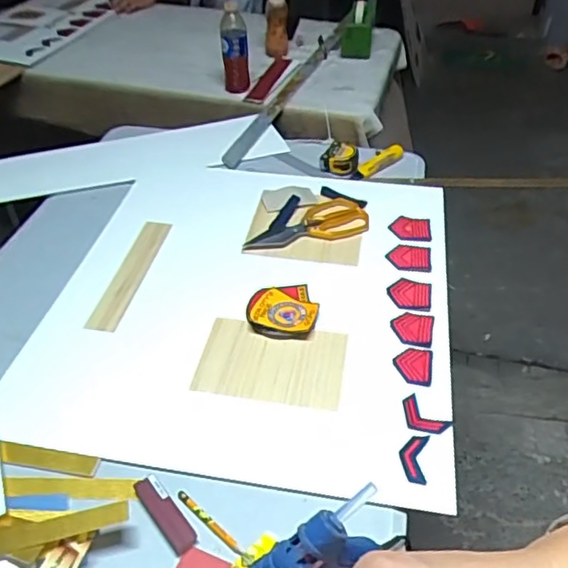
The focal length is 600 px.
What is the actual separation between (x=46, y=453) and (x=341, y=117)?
1.011 m

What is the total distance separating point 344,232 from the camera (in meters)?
1.022

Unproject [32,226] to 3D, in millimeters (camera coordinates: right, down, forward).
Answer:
(-459, -105, 1087)

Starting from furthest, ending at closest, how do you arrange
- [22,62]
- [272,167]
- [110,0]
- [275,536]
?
[110,0] → [22,62] → [272,167] → [275,536]

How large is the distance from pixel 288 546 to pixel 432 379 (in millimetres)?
334

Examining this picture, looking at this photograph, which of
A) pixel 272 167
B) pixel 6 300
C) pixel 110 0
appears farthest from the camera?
pixel 110 0

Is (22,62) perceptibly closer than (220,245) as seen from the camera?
No

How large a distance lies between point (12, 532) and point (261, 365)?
1.145ft

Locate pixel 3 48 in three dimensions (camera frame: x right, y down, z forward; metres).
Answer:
(-0.785, -0.660, 1.668)

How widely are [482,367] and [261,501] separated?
1.250 meters

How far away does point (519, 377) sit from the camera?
1.730 meters

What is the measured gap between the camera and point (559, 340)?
6.102ft

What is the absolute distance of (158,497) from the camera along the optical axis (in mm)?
659

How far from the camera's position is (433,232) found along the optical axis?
3.356ft

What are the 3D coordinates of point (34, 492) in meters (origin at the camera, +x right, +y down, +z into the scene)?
(-0.281, 0.234, 0.670)

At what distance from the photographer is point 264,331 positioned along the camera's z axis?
84.7cm

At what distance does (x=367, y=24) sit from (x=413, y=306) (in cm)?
100.0

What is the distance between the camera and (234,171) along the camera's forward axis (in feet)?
3.893

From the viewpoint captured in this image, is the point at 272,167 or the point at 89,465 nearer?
the point at 89,465

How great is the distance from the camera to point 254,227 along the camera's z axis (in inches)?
42.02

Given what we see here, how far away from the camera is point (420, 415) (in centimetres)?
75.0

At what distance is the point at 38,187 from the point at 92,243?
5.98 inches

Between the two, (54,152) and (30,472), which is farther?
(54,152)
